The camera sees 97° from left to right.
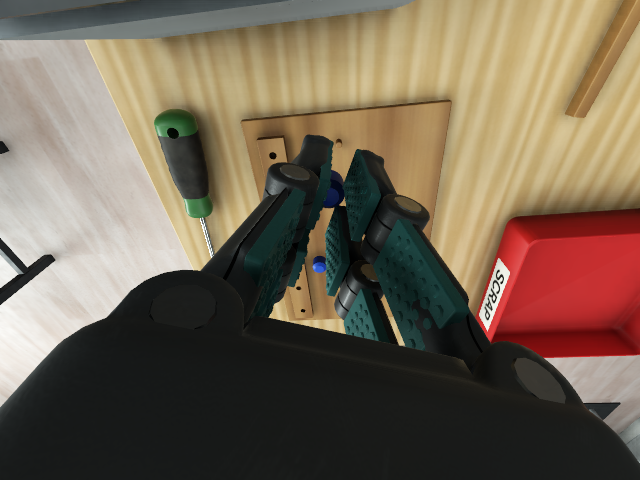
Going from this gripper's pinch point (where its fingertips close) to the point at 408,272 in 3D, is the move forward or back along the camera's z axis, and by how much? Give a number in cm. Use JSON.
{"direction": "back", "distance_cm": 5.4}

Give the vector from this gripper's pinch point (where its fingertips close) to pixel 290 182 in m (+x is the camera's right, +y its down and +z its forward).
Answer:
(-0.012, -0.002, -0.049)

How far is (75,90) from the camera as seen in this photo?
99.4cm

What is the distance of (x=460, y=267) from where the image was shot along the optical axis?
1.139 feet

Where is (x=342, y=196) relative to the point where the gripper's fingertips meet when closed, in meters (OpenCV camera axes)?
(0.007, -0.008, 0.012)

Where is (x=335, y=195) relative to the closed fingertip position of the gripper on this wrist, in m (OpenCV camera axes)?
(0.004, -0.008, 0.010)

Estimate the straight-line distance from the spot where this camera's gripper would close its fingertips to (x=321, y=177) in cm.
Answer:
3.9

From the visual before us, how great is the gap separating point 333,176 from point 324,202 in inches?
0.53

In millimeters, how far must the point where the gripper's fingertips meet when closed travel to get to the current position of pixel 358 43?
167

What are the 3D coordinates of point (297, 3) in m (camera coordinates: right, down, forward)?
(-0.009, -0.097, 0.116)

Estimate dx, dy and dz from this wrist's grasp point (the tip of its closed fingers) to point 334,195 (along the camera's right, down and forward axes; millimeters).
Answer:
(3, -8, 10)

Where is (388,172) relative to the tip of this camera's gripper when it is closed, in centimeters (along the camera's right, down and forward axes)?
(6.2, -5.1, 14.3)

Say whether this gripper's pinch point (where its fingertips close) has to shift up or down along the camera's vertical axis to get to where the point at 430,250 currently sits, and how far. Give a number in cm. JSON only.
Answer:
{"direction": "down", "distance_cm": 1.7}

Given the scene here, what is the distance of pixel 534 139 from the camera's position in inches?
10.12

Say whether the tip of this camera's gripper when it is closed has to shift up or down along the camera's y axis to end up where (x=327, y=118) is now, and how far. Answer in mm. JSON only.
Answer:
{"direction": "up", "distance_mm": 91}

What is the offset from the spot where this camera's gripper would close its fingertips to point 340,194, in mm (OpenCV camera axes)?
(6, -8, 10)

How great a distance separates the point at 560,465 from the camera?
0.034 m

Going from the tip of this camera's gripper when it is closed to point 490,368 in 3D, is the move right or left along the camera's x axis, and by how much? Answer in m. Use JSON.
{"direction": "right", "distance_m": 0.024}
